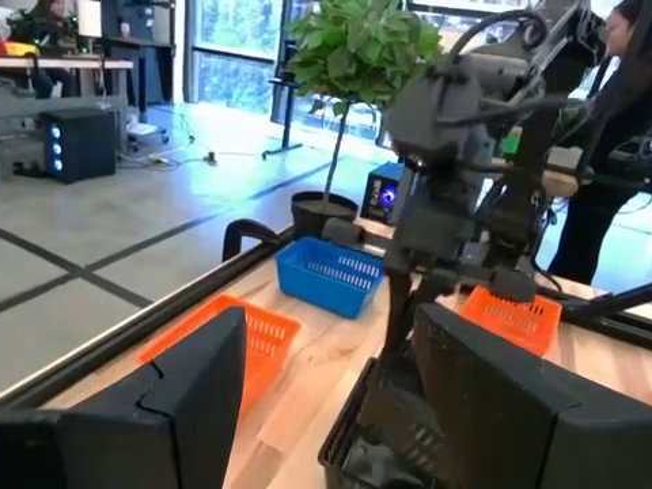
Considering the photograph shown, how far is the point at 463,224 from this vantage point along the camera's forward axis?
0.337 meters

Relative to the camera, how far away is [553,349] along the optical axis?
2.156 ft

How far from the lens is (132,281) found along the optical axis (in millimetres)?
2126

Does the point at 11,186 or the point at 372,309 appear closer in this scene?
the point at 372,309

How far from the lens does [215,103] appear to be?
206.89 inches

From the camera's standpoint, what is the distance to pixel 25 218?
2.536 metres

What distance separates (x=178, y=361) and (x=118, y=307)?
206.5 centimetres

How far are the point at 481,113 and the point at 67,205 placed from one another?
121.59 inches

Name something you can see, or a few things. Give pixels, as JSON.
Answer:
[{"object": "person", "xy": [630, 122]}]

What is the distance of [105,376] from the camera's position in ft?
1.473

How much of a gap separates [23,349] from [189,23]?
14.583 ft

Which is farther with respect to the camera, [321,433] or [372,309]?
[372,309]

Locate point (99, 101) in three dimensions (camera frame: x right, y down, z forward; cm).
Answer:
(-184.1, -116.7, 342.9)

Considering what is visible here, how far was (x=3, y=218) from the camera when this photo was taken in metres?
2.489

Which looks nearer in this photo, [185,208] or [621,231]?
[185,208]

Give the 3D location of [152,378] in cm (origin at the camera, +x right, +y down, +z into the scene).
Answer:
(-2.7, 2.1, 6.6)

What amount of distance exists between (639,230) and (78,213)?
4.446 meters

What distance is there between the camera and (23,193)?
286.4cm
